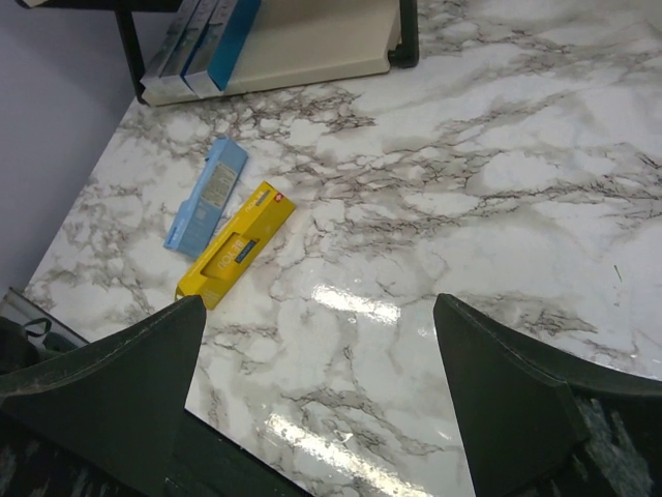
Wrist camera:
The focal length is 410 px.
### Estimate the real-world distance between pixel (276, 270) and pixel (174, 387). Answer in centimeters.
34.1 centimetres

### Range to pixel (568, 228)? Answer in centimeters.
33.7 centimetres

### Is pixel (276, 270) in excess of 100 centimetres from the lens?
No

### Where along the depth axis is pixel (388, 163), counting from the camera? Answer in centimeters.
44.6 centimetres

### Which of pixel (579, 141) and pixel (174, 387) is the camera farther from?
Pixel (579, 141)

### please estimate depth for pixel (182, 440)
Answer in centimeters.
43.0 centimetres

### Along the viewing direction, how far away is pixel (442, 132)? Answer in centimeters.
43.0 centimetres

